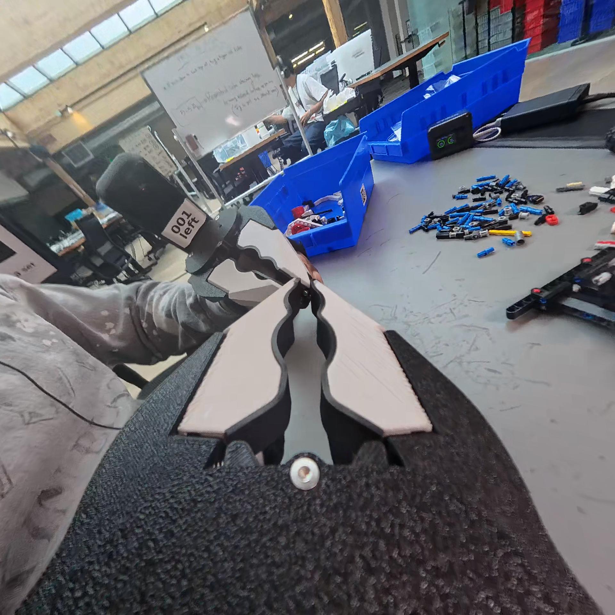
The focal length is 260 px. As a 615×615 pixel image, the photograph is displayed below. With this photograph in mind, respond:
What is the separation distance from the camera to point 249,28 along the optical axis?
6.011 ft

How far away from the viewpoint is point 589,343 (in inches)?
7.13

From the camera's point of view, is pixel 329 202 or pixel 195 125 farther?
pixel 195 125

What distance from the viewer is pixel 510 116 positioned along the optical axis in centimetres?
46.2

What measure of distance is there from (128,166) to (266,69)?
248.6 cm

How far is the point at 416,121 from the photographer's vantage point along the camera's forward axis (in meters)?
0.525

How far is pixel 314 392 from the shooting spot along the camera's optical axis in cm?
25.0

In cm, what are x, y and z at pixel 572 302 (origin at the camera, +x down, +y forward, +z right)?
(-0.4, 19.6, 20.2)

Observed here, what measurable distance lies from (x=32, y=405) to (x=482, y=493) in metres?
0.311

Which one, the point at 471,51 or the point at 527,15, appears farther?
the point at 471,51

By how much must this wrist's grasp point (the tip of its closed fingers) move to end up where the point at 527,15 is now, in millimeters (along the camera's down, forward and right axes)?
(-3762, 3181, 2841)

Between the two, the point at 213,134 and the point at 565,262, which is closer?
the point at 565,262

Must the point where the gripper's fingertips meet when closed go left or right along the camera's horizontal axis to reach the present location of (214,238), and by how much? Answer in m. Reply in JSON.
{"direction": "left", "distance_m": 0.084}

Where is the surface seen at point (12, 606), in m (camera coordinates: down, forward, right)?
(0.174, 0.151, -0.172)

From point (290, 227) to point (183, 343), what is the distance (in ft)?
1.007

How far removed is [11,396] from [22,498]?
8.2cm

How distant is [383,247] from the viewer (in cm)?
38.2

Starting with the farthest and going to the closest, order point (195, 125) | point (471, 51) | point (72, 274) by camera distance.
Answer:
point (471, 51) → point (195, 125) → point (72, 274)

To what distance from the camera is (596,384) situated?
0.163 meters

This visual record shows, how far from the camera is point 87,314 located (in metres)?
0.354

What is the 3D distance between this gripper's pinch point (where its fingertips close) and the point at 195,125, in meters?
2.511

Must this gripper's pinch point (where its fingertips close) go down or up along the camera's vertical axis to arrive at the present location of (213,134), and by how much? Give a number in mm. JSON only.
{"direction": "up", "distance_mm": 1389}

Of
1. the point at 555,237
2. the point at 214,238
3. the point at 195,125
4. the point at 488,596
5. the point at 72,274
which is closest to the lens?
the point at 488,596

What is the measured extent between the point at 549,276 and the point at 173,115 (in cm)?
256.5

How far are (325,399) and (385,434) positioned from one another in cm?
1.7

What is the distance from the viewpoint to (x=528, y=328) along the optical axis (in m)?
0.206

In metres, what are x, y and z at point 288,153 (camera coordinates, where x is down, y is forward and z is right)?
(-2.042, 3.431, -0.253)
